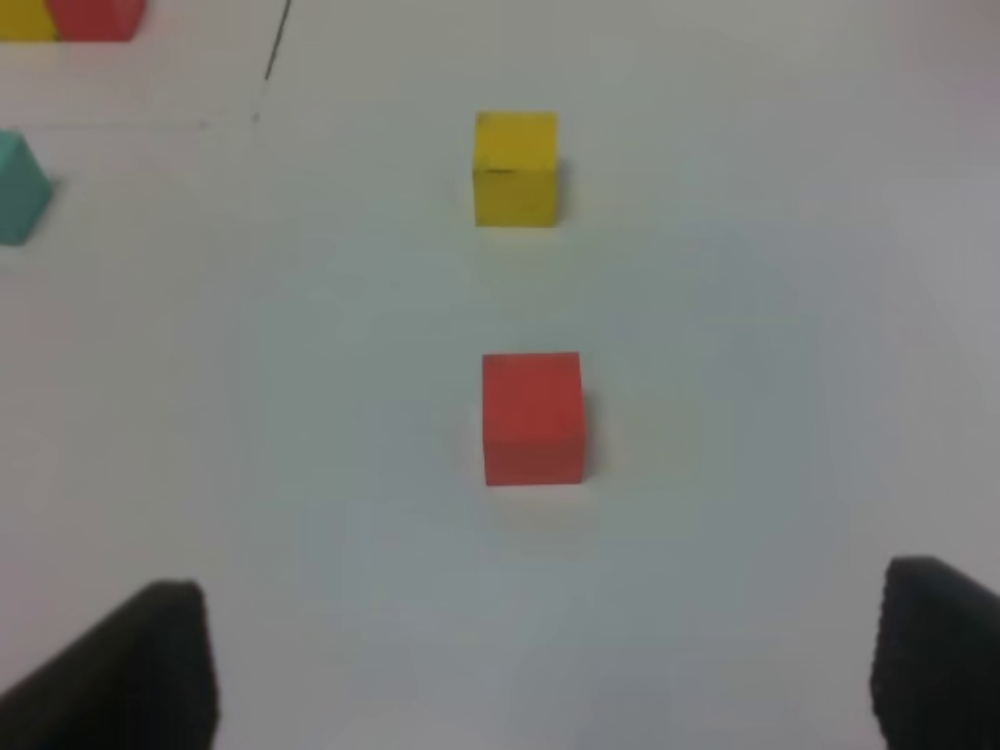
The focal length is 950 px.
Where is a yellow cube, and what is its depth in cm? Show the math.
Location: (516, 166)
Edge pixels: (515, 111), (515, 227)
Size in pixels = 227 - 111 = 116 px
True size ≈ 5.5 cm
Distance = focal length · true size / size in pixels = 950 · 5.5 / 116 = 45.0 cm
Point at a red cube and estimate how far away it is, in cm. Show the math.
Location: (532, 416)
Edge pixels: (534, 353), (534, 485)
Size in pixels = 485 - 353 = 132 px
True size ≈ 5.4 cm
Distance = focal length · true size / size in pixels = 950 · 5.4 / 132 = 38.9 cm
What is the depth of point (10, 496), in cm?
39.2
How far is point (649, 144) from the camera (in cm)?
51.7
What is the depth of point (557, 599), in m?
0.36
